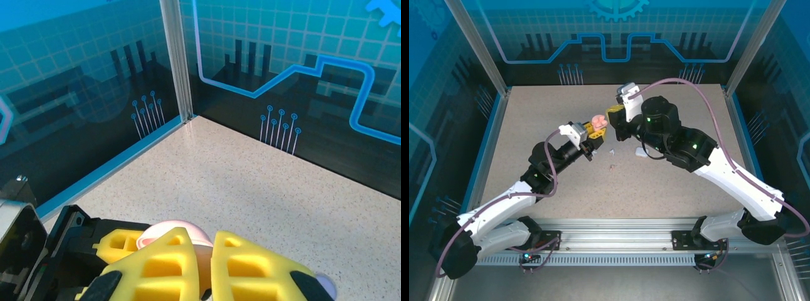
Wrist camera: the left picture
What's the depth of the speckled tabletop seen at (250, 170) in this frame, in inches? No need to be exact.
27 inches
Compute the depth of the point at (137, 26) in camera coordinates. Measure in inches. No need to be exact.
27 inches
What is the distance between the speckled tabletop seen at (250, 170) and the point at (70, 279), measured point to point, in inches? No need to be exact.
23 inches
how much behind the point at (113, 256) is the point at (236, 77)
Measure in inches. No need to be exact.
22 inches
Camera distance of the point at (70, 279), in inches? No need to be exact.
6 inches
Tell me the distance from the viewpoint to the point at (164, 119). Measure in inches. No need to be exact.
36 inches
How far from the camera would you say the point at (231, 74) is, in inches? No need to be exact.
29 inches
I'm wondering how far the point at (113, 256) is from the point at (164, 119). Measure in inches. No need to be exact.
31 inches
